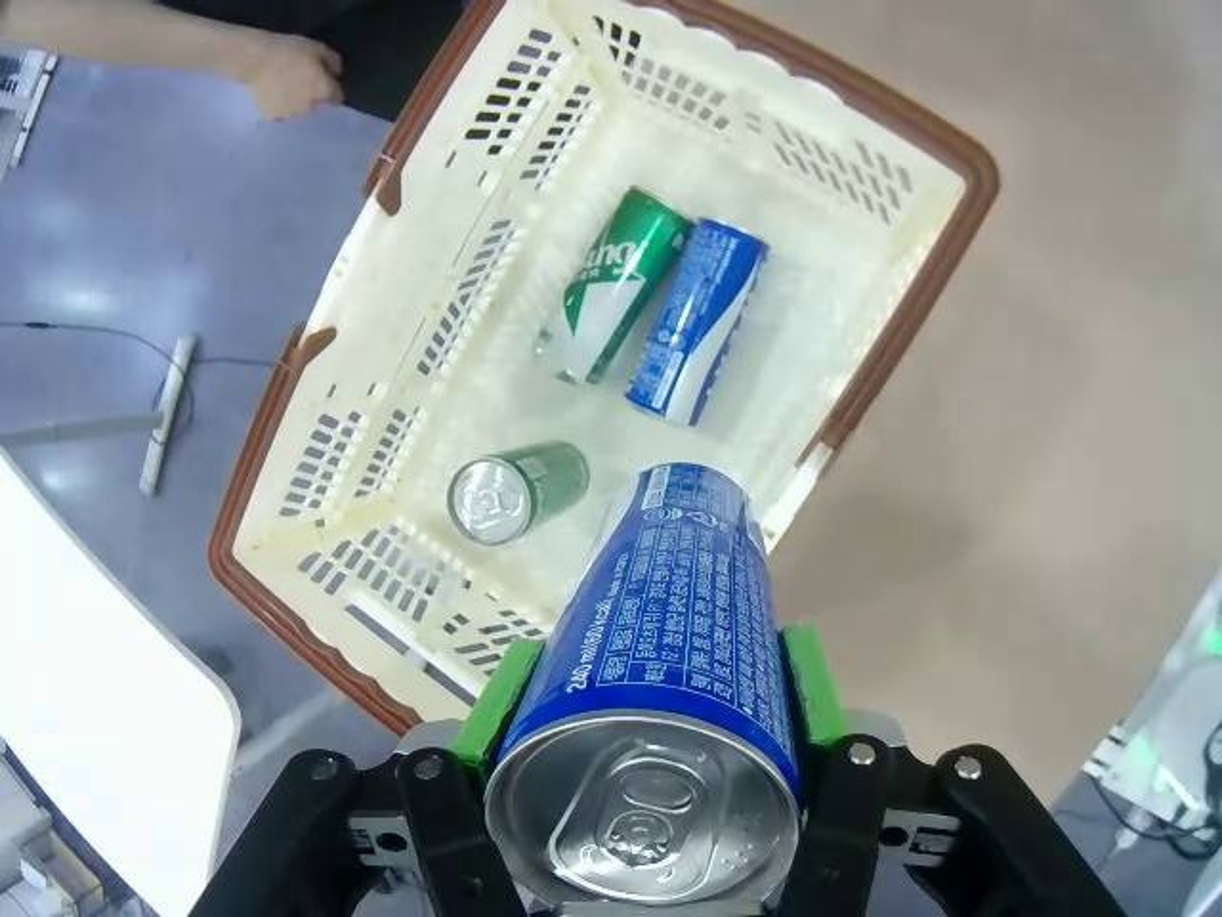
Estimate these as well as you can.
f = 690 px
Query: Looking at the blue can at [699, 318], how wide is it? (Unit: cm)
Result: 5 cm.
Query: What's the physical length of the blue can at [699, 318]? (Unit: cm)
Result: 13 cm.
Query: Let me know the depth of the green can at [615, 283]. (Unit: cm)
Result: 43 cm.
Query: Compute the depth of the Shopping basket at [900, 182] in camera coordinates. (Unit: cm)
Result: 31 cm.
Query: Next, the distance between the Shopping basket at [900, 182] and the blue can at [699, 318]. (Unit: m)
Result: 0.15 m.
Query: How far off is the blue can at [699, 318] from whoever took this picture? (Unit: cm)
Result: 42 cm.
